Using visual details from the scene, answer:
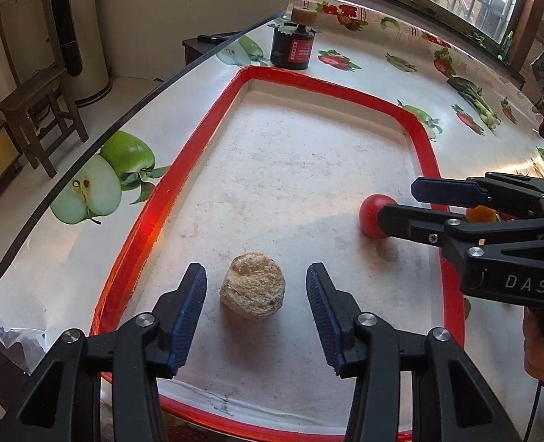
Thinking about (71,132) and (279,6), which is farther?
(71,132)

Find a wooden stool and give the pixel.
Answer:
(34, 89)

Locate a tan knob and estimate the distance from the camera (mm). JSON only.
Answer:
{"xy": [304, 16], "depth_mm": 260}

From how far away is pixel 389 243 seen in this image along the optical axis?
185mm

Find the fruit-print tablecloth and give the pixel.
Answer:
[481, 102]

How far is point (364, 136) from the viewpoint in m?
0.253

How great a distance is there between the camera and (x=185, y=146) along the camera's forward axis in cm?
16.6

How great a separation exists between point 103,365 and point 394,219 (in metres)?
0.152

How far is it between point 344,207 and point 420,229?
8.2 centimetres

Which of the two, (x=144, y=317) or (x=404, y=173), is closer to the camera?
(x=144, y=317)

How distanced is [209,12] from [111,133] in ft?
4.836

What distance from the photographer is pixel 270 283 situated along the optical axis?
0.418 ft

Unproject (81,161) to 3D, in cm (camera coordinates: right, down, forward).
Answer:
(-14.9, -4.4, 16.2)

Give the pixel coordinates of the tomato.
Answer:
[373, 215]

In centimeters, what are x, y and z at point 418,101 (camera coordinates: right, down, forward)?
(24.1, -18.5, 34.1)

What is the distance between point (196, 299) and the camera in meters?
0.103

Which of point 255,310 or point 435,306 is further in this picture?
point 435,306

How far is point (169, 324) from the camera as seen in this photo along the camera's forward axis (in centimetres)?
7.7

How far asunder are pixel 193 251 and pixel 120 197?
0.070 meters

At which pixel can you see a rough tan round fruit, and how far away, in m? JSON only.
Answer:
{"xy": [253, 292], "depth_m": 0.124}

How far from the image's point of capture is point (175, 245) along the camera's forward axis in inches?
6.26

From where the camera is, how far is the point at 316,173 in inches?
8.33
